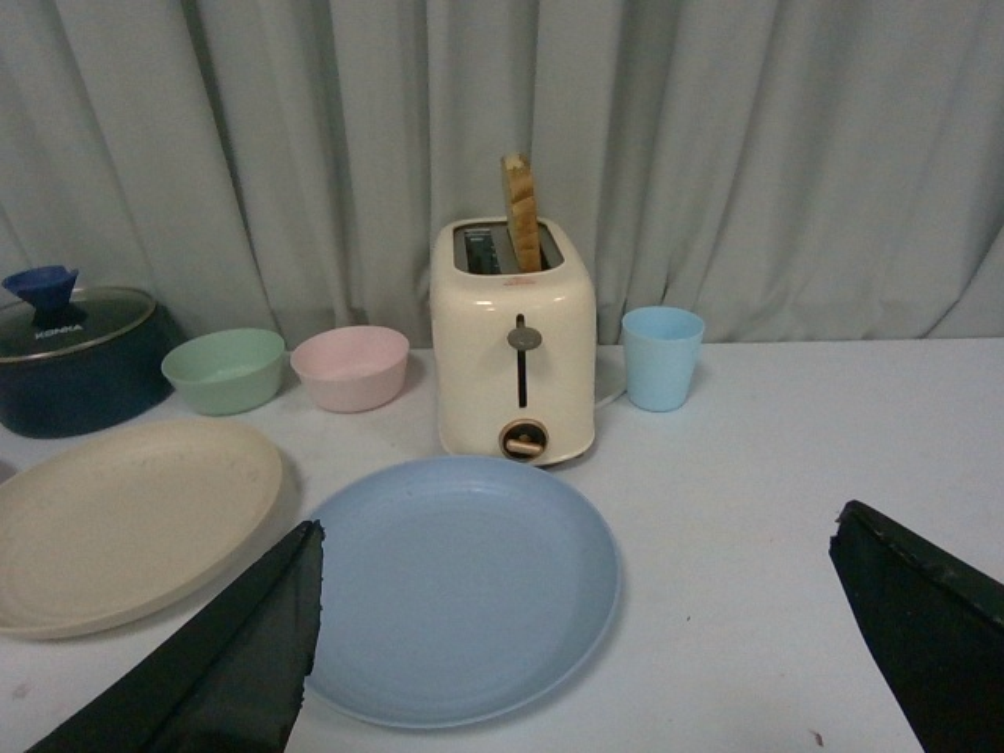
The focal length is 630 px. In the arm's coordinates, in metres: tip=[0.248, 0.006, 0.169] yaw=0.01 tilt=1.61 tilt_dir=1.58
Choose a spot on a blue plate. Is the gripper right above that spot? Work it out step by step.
Blue plate: pixel (457, 585)
Going straight down, the gripper lands: below the image
Gap right in the image ~ -0.047 m
Gap up in the image ~ 0.230 m
Image right, in the arm's axes = (cos(yaw), sin(yaw)) = (cos(0.01), sin(0.01)) = (1.000, 0.010)
Image up, in the arm's axes = (-sin(yaw), cos(yaw)) = (-0.010, 1.000)
Move = gap right * image right + gap up * image up = -0.047 * (1.000, 0.010) + 0.230 * (-0.010, 1.000) = (-0.049, 0.230) m
New position = tip + move = (0.248, 0.006) + (-0.049, 0.230) = (0.199, 0.236) m
Length of the move = sqrt((-0.049)**2 + 0.230**2) = 0.235 m
Lined up (within 0.02 m)? 0.235 >= 0.02, so no
